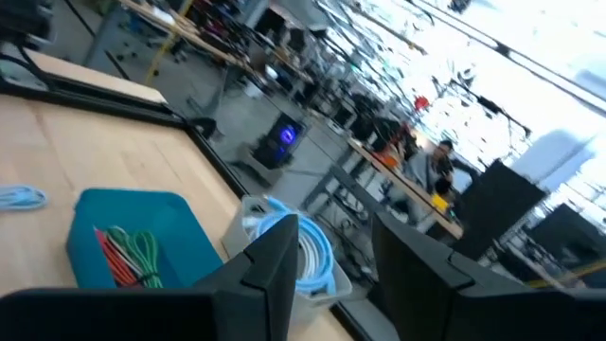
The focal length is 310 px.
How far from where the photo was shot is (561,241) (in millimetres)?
2321

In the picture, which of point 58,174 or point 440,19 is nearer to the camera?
point 58,174

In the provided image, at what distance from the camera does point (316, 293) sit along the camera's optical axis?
46.9 centimetres

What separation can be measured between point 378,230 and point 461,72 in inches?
159.44

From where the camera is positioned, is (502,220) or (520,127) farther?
(520,127)

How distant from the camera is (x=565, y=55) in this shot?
10.158 feet

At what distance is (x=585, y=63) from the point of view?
3.022 m

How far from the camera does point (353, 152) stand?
118.21 inches

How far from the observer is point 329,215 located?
330.6 cm

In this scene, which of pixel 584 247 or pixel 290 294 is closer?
pixel 290 294

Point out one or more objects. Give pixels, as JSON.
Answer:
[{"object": "blue cable coil", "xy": [301, 244]}]

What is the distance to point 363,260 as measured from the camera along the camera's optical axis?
2.876m

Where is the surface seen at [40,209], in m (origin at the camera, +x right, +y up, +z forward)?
(-0.299, -0.043, 0.342)

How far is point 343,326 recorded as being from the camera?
20.38 inches

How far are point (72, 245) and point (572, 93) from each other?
4098mm

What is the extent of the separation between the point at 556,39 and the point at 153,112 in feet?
13.237

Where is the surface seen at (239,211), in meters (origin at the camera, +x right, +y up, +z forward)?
(-0.102, -0.062, 0.474)

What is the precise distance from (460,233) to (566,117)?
1.910 metres
